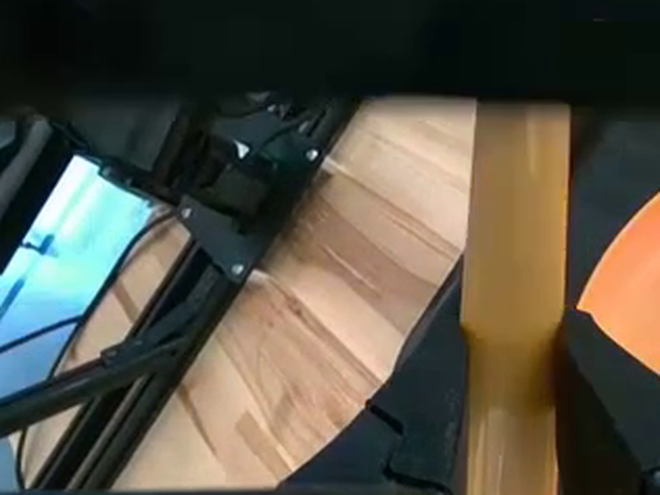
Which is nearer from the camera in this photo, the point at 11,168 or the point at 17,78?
the point at 17,78

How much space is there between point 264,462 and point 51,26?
0.45 meters

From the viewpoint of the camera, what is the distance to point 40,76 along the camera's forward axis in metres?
0.09

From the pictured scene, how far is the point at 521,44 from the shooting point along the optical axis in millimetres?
76

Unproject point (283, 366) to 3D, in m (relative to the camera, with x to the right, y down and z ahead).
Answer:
(-0.032, 0.087, 0.511)

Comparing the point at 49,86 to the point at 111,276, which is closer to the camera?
the point at 49,86

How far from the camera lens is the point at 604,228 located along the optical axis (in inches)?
14.47

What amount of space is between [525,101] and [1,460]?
0.77 m

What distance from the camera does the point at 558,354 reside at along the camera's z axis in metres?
0.09

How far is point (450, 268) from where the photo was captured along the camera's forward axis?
436 mm

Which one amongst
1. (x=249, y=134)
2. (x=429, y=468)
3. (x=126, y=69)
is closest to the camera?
(x=429, y=468)

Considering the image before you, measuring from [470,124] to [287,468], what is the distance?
10.59 inches

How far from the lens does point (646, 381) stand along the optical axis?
0.08 m

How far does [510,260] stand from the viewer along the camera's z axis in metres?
0.10

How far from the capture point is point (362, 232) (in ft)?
1.65

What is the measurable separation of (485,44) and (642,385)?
0.145ft

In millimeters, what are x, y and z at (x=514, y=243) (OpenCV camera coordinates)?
(27, -1, 96)

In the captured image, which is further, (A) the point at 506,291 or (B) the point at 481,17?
(A) the point at 506,291

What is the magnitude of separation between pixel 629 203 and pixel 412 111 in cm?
19.9

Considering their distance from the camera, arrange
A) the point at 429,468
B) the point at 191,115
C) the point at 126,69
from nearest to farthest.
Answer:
the point at 429,468 < the point at 126,69 < the point at 191,115

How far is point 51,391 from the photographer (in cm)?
53.6

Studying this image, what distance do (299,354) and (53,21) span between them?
1.426ft

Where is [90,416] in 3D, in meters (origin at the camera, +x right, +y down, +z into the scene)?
(-0.200, 0.145, 0.621)
